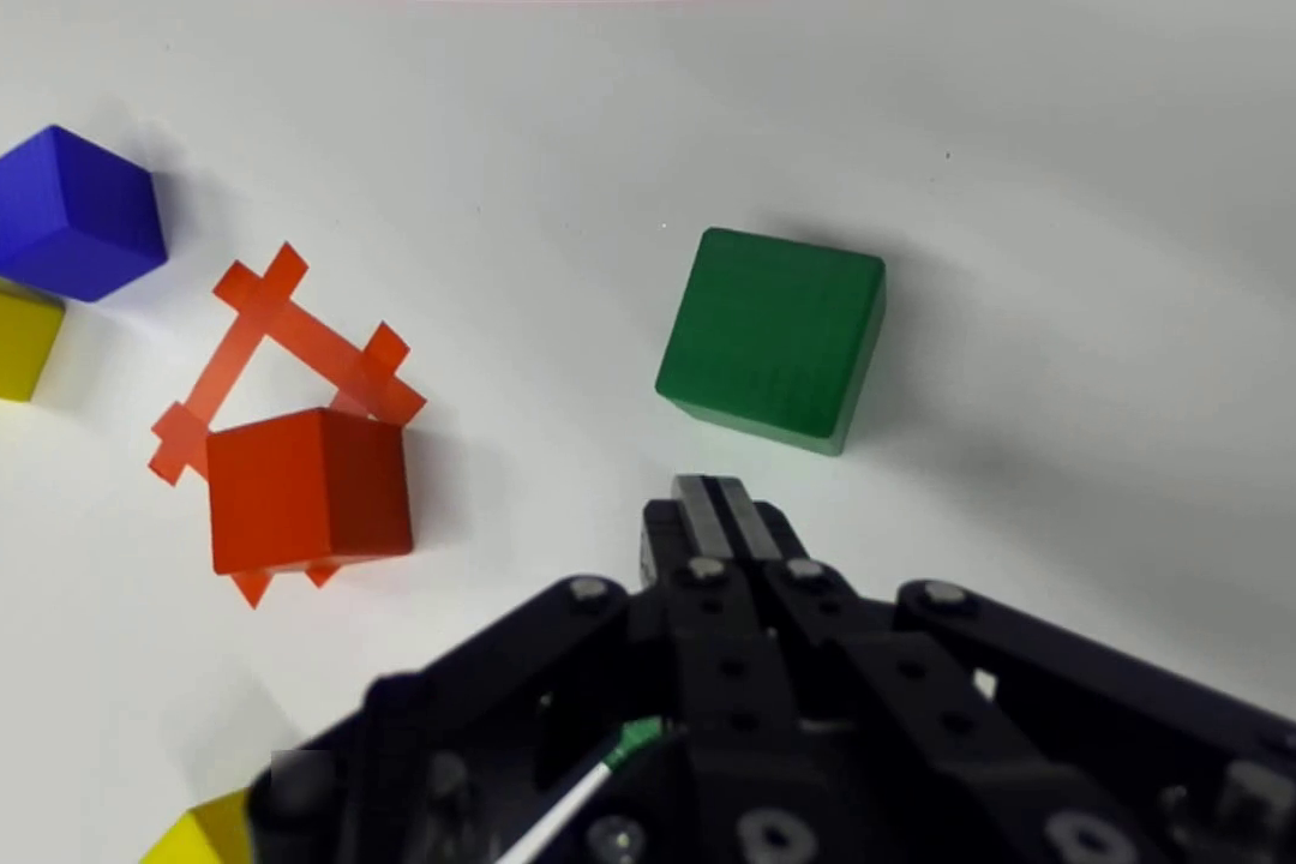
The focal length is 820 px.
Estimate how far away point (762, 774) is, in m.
0.08
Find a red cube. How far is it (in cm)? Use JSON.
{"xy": [307, 492], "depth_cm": 26.7}
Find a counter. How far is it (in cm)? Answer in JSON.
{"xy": [513, 143], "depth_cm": 31.4}
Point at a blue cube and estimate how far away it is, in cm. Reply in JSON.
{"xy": [67, 216], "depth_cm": 32.9}
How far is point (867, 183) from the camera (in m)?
0.27
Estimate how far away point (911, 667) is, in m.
0.10
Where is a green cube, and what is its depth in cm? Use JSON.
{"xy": [757, 337], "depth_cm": 21.9}
